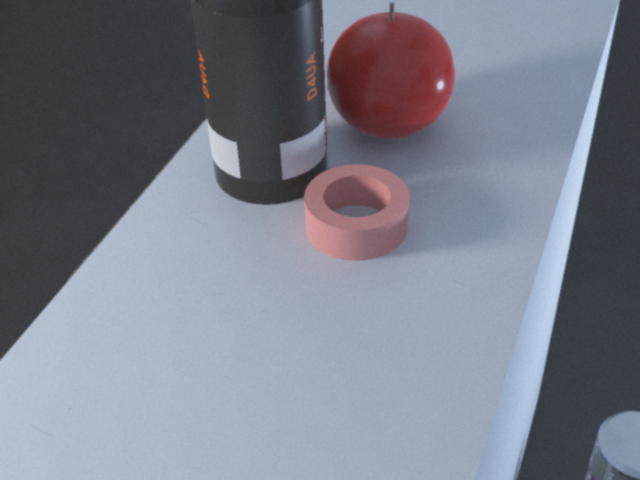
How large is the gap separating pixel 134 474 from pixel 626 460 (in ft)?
1.588

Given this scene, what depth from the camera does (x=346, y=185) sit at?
1.437ft

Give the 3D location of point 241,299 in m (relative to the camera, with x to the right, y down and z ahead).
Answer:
(-0.035, 0.027, 0.400)

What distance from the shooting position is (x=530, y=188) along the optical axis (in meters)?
0.453

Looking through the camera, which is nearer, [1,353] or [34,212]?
[1,353]

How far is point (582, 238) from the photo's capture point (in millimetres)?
1074

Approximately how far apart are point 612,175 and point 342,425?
914 millimetres

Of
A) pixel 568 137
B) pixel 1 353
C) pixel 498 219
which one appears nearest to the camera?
pixel 498 219

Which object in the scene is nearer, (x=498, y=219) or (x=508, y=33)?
(x=498, y=219)

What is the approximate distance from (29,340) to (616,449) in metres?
0.496

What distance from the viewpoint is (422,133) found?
49.3 cm

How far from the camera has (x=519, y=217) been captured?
43.6 cm

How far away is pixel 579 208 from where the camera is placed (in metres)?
1.117

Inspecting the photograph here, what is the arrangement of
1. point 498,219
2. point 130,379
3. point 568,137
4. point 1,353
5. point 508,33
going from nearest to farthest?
point 130,379, point 498,219, point 568,137, point 508,33, point 1,353

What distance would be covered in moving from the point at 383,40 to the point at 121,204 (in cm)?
76.3

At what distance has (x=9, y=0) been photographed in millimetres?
1607

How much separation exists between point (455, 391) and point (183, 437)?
10.9 cm

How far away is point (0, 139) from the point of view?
1273 millimetres

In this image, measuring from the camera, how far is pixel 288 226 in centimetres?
43.7

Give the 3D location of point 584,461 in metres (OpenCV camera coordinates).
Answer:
(0.249, 0.209, 0.838)

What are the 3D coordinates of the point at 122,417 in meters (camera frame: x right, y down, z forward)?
(-0.078, 0.070, 0.352)

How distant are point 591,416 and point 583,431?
21mm

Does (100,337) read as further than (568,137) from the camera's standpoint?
No
